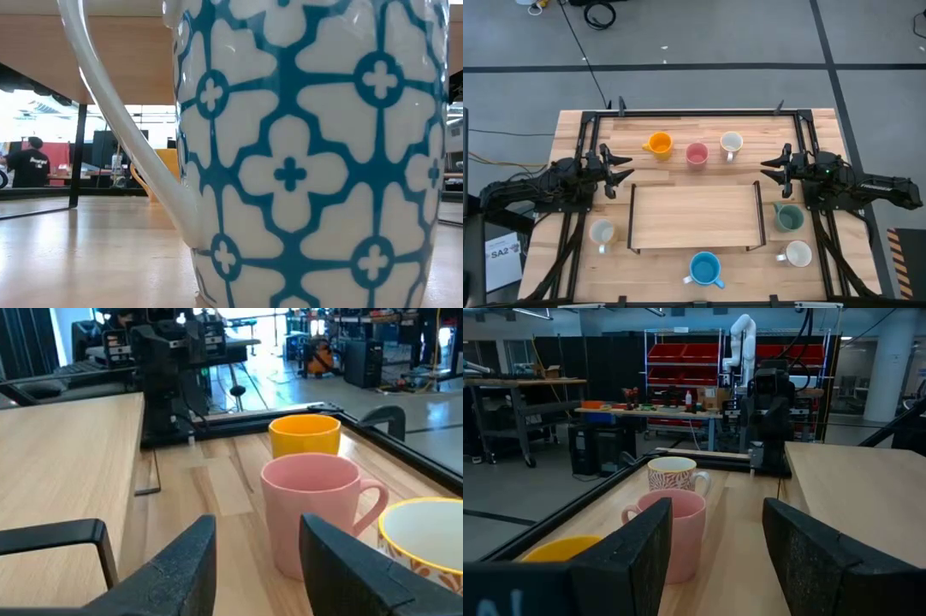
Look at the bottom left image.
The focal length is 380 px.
Q1. Left or right of the gripper: the cream mug at x=462, y=560?
A1. Right

Q2. Project the fingertip-to-cream mug at x=462, y=560 vector onto the approach axis: how long is it?
A2. 4.3 in

Q3. Which way, up or down in its own camera frame, should the end effector shift to point directly at the cream mug at x=462, y=560?
A3. Down

